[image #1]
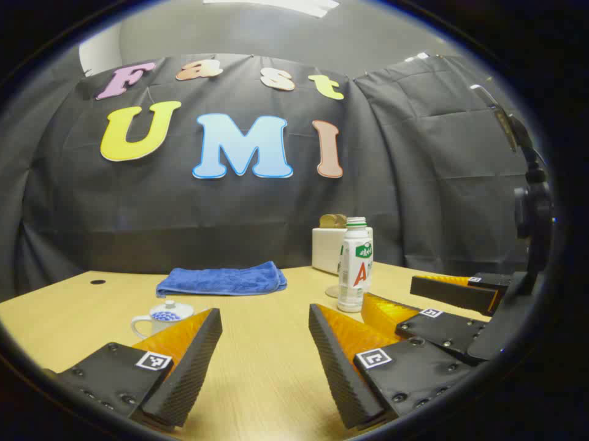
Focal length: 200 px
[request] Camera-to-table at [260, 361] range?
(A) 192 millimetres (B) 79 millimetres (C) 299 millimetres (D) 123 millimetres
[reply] A
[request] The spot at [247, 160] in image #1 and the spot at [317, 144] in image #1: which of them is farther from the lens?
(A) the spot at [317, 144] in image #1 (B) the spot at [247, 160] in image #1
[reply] A
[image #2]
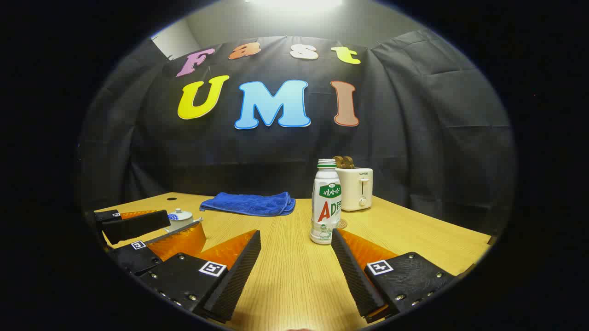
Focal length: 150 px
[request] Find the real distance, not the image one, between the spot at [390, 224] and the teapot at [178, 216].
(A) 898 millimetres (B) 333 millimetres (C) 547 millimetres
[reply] C
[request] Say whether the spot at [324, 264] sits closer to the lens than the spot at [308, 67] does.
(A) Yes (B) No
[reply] A
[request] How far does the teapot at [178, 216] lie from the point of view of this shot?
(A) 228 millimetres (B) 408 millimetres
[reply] A
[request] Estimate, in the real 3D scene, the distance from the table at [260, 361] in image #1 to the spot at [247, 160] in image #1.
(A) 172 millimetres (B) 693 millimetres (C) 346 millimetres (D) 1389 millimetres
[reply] B
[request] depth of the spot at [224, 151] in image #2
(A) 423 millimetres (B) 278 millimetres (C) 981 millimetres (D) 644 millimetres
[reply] D
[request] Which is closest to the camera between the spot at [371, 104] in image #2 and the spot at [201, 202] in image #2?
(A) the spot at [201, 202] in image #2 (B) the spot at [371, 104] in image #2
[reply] A
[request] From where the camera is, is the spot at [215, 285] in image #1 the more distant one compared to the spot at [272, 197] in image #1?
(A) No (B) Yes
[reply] A
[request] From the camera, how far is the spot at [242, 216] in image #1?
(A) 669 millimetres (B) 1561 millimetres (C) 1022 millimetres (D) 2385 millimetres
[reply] A
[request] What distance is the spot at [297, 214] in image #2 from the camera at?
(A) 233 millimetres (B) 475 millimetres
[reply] B
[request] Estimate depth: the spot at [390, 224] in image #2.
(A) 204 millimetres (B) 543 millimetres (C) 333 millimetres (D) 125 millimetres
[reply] C
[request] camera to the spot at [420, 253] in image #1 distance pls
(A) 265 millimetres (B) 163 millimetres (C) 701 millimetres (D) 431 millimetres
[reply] C
